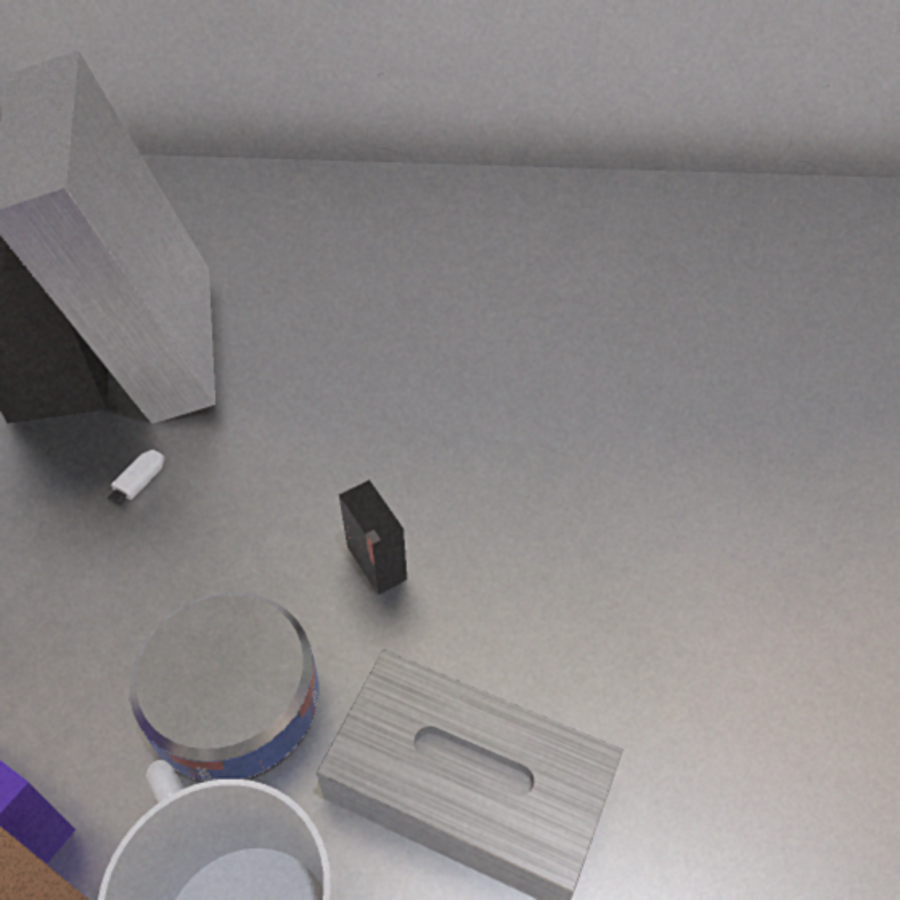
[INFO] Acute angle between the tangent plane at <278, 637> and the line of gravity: 90°
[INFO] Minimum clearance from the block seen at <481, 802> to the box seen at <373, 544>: 4.8 cm
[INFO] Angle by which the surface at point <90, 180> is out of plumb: 13°
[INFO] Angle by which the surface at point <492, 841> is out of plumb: 89°
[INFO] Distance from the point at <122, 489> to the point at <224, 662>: 14.6 cm
